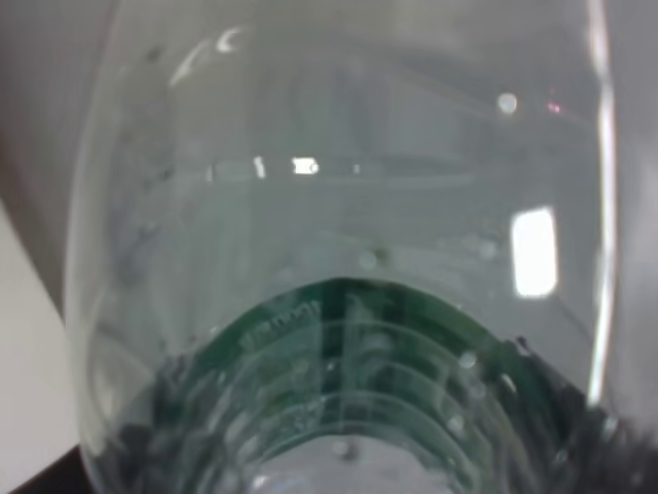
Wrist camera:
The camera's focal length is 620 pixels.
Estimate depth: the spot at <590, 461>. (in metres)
0.101 m.

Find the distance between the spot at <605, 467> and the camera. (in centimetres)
9.7 cm.

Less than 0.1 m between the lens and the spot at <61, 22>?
No.

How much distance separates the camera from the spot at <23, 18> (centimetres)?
27.6 cm.

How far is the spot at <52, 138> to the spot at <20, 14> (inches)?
2.2 in.

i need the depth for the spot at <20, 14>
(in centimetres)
27.5 cm.

